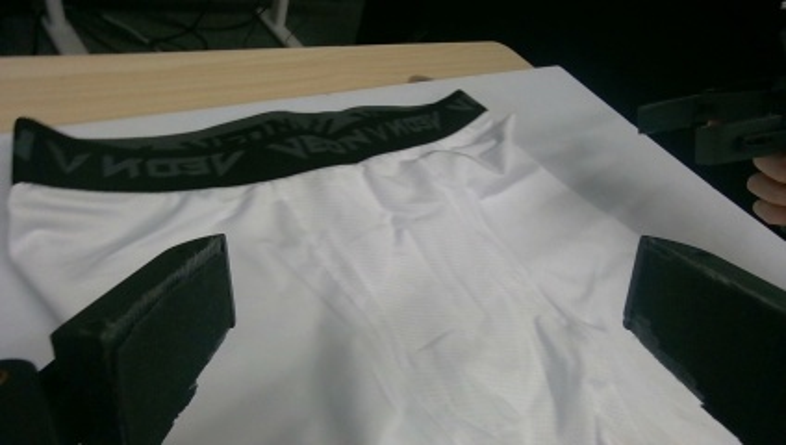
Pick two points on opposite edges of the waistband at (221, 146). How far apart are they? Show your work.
Actual size ≈ 28.4 cm
Edges: (14, 159), (454, 133)
Apparent size = √((454 - 14)² + (159 - 133)²) = 441 px
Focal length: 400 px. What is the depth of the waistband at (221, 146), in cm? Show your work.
Distance from the camera = focal length · actual size / apparent size = 400 · 28.4 / 441 = 25.8 cm
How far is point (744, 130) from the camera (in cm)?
24.2
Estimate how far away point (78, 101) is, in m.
0.259
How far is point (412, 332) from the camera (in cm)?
21.0
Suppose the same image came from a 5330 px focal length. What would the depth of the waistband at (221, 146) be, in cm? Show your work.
Distance from the camera = focal length · actual size / apparent size = 5330 · 28.4 / 441 = 343.2 cm
